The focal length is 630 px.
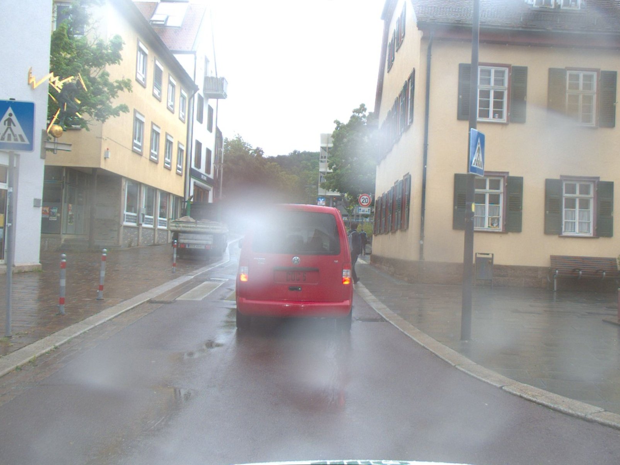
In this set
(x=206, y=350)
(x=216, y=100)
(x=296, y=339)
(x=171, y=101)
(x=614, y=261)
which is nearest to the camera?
(x=206, y=350)

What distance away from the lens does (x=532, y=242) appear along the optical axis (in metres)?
17.9

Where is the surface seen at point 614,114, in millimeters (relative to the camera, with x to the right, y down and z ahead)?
(8862, -3264, 17969)

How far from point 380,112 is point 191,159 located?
56.4ft

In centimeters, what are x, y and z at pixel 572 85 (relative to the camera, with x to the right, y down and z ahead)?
(904, -483, 2130)

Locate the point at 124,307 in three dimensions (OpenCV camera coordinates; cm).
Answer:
(-317, 122, 1080)

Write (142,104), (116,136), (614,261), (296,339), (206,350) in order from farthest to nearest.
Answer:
(142,104), (116,136), (614,261), (296,339), (206,350)

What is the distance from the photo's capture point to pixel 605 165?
1802 centimetres

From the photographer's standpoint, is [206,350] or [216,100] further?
[216,100]

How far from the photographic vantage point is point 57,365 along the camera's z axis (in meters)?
9.68

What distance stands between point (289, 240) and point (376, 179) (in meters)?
25.0

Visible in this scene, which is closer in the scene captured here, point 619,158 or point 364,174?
point 619,158

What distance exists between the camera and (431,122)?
18031 mm

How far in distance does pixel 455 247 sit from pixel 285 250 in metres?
10.5

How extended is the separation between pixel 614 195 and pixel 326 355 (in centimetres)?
1303

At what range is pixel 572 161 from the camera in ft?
59.2

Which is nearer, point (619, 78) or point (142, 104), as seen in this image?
point (619, 78)

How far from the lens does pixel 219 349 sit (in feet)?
26.9

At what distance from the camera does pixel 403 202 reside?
2023 cm

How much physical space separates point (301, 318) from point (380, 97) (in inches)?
868

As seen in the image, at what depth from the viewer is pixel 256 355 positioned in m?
8.36

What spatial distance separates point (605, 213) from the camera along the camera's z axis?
1791 cm

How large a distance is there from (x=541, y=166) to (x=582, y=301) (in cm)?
386
